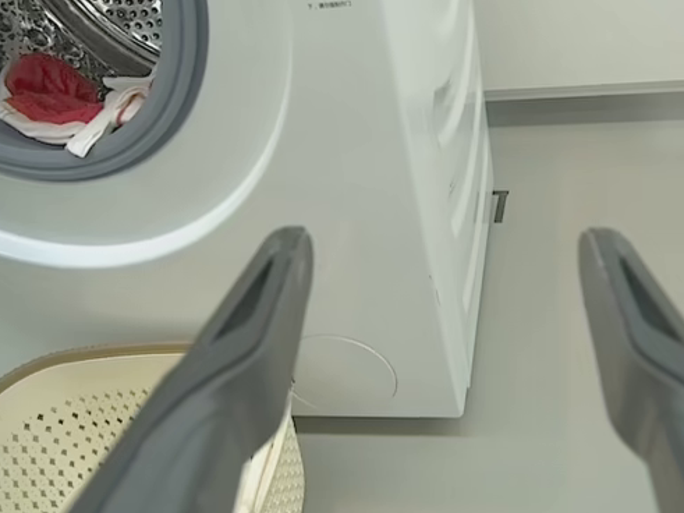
How far back from the lens is the spot at pixel [202, 180]?
=> 0.53m
Tell me the distance between the spot at pixel [208, 222] and the spot at pixel [488, 365].
=> 0.31m
I want to know how far the spot at pixel [567, 213] is from the camera.
=> 0.86m
How much distance separates the camera from the spot at pixel [329, 421]?
=> 0.67m
